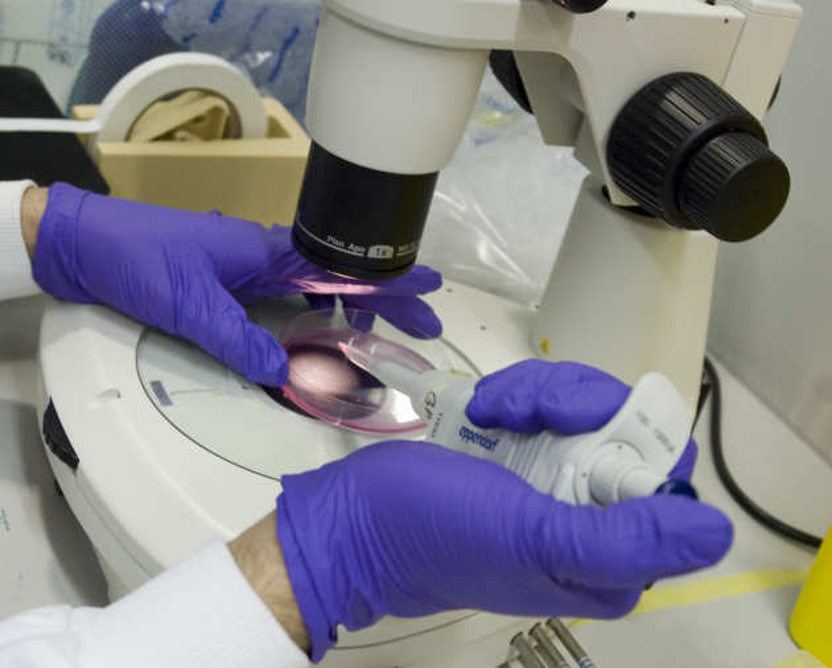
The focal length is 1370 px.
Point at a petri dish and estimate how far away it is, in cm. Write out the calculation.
Position in the image: (349, 380)
Opposite edges: (280, 342), (449, 368)
Apparent span = sqrt((449 - 280)^2 + (368 - 342)^2) = 171 px
Actual span: about 9.8 cm
Depth = focal length * actual span / apparent span = 1370 * 9.8 / 171 = 78.5 cm
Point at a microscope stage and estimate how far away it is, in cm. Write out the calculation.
Position in the image: (210, 434)
Opposite edges: (48, 454), (531, 351)
Apparent span = sqrt((531 - 48)^2 + (454 - 351)^2) = 494 px
Actual span: about 25.8 cm
Depth = focal length * actual span / apparent span = 1370 * 25.8 / 494 = 71.6 cm
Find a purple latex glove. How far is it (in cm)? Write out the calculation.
Position in the image: (472, 540)
Opposite edges: (277, 536), (725, 548)
Apparent span = sqrt((725 - 277)^2 + (548 - 536)^2) = 448 px
Actual span: about 19.5 cm
Depth = focal length * actual span / apparent span = 1370 * 19.5 / 448 = 59.6 cm
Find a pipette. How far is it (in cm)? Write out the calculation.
Position in the image: (554, 453)
Opposite edges: (342, 350), (693, 490)
Apparent span = sqrt((693 - 342)^2 + (490 - 350)^2) = 378 px
Actual span: about 16.2 cm
Depth = focal length * actual span / apparent span = 1370 * 16.2 / 378 = 58.7 cm
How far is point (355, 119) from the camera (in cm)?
64.9
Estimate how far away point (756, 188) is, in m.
0.687
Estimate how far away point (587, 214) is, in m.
0.795
